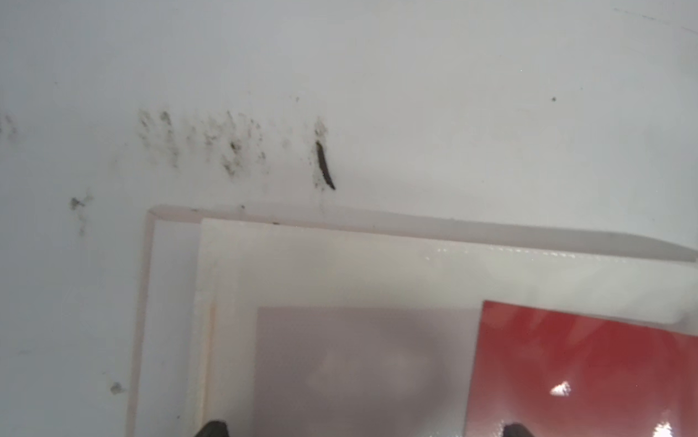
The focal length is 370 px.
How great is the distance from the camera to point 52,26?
10.9cm

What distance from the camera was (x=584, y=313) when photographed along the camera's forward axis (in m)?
0.116

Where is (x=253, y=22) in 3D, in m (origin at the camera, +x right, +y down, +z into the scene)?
(-0.028, -0.054, 0.115)

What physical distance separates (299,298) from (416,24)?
0.291 ft

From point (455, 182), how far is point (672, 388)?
8.9 centimetres

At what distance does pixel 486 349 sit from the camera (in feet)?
0.370

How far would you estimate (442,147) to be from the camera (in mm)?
119

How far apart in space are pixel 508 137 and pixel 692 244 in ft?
0.263

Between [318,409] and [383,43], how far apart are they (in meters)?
0.107

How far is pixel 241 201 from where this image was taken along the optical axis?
0.112 m

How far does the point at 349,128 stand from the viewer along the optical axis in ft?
0.381

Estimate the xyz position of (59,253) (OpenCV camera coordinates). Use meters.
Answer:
(-0.077, 0.009, 0.105)

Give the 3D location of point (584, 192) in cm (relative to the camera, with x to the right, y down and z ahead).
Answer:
(8.2, -0.8, 12.3)

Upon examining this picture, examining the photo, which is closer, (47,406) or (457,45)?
(47,406)

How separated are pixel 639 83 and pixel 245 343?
0.157 metres

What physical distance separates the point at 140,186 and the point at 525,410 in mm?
131

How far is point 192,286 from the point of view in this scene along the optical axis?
0.107 m

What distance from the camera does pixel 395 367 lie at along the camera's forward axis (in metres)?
0.111

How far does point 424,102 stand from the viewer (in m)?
0.119
